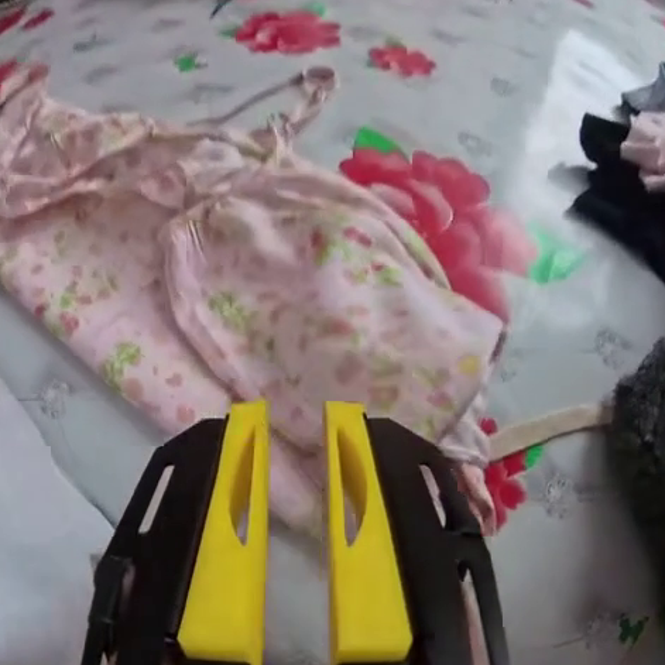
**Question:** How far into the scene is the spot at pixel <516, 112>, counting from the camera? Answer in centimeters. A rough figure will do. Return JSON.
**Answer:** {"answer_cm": 42}

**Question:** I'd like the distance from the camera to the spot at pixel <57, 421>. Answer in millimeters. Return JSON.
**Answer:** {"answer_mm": 265}

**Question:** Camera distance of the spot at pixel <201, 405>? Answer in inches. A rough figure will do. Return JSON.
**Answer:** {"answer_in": 10}

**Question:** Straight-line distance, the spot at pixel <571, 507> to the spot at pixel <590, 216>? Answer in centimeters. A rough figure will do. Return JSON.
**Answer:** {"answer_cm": 28}

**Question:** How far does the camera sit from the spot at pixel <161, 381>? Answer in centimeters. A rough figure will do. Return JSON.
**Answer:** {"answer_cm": 26}

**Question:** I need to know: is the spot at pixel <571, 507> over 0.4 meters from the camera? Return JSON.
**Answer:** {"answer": false}

